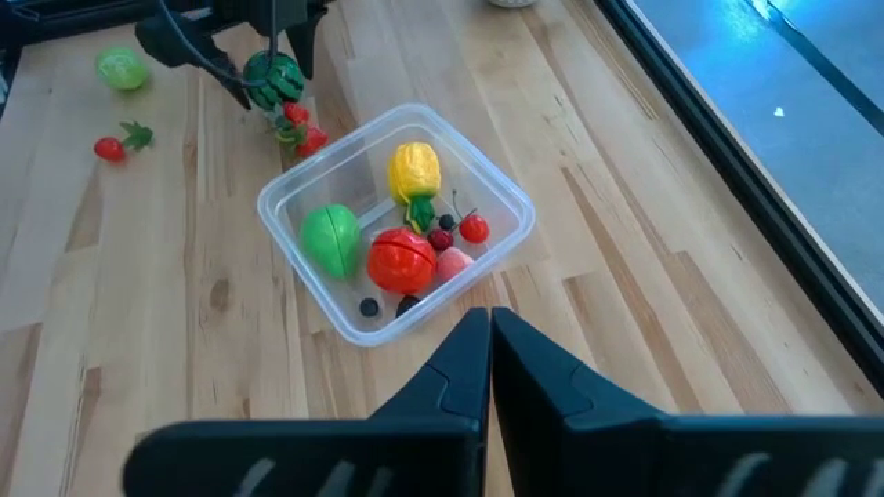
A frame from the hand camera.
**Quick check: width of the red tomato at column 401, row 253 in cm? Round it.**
5 cm.

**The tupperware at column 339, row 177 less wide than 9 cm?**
No.

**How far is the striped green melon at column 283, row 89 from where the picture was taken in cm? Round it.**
45 cm.

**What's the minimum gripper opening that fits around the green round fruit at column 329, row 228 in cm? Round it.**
5 cm.

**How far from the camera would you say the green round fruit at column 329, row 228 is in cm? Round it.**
37 cm.

